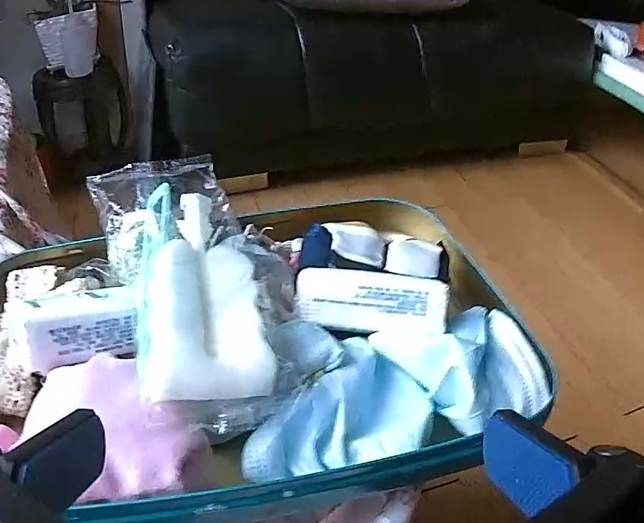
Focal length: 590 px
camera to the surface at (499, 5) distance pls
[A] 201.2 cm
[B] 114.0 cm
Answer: B
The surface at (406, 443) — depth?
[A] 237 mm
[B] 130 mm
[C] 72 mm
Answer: A
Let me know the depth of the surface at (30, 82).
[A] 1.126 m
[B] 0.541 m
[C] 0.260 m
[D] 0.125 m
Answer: A
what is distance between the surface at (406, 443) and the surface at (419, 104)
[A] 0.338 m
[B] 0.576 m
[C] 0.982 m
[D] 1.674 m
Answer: C
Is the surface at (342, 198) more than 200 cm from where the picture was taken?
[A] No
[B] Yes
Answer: A
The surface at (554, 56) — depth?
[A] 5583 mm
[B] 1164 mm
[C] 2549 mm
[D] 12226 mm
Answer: B
